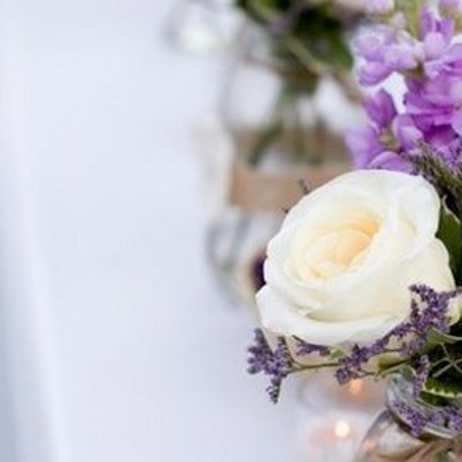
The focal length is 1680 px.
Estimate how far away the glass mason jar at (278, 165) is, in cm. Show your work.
Edge pixels: (255, 25), (227, 296)
Real span ≈ 16.8 cm
Apparent span = √((255 − 227)² + (296 − 25)²) = 272 px
Depth = focal length × real span / apparent span = 1680 × 16.8 / 272 = 103.8 cm
